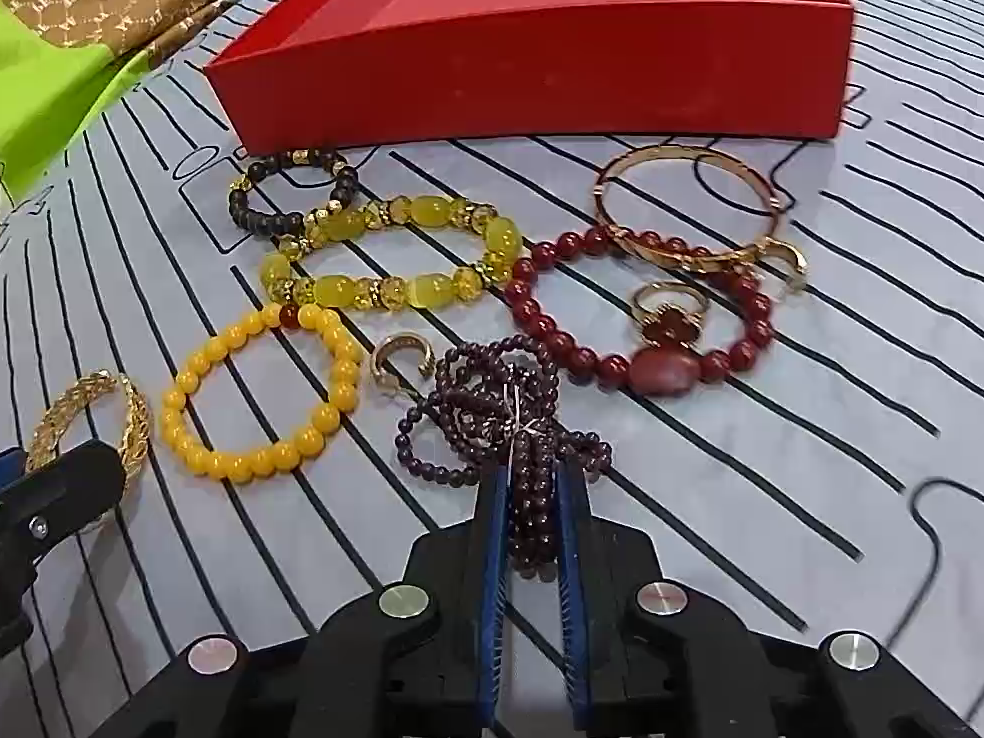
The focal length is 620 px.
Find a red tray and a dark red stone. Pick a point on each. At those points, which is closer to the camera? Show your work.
Red tray: at (660, 5), depth ≈ 16.5 cm
Dark red stone: at (660, 371), depth ≈ 14.3 cm
Depths: 14.3 < 16.5
Answer: dark red stone
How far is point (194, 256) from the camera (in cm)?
21.5
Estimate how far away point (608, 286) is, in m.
0.17
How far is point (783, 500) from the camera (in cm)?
12.1
